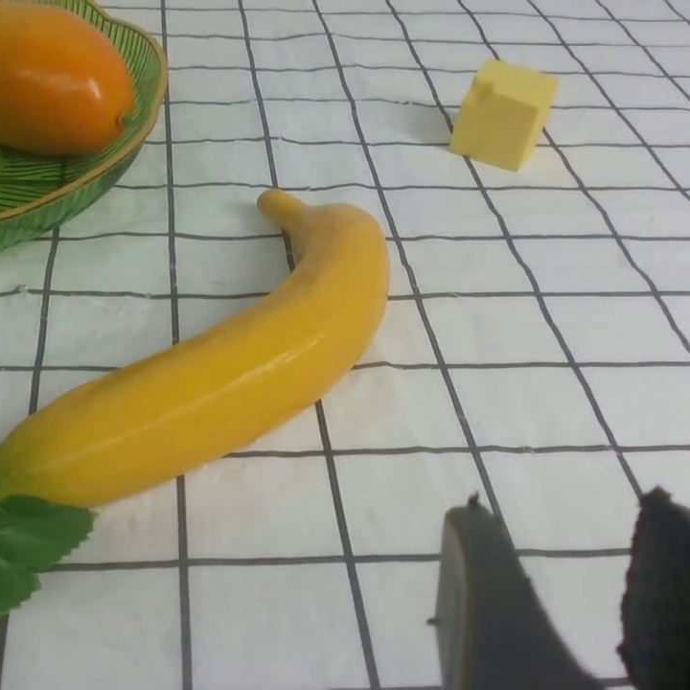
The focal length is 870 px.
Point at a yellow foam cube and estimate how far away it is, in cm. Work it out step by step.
Position in the image: (504, 106)
Endpoints: (463, 101), (542, 127)
Apparent span = sqrt((542 - 463)^2 + (127 - 101)^2) = 83 px
Physical span: about 3.8 cm
Distance from the camera = focal length * physical span / apparent span = 870 * 3.8 / 83 = 39.8 cm
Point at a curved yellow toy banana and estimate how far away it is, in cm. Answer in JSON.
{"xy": [190, 403], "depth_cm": 25.2}
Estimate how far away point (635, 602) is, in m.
0.111
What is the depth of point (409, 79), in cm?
48.3
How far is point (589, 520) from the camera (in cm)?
26.9
